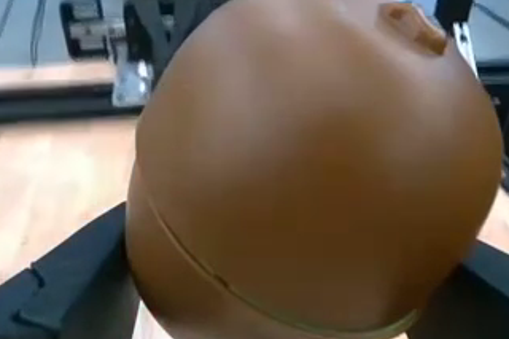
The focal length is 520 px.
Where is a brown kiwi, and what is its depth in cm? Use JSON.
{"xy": [317, 169], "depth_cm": 6.5}
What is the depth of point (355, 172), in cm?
6.5
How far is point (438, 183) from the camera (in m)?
0.067
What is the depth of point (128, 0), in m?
0.428
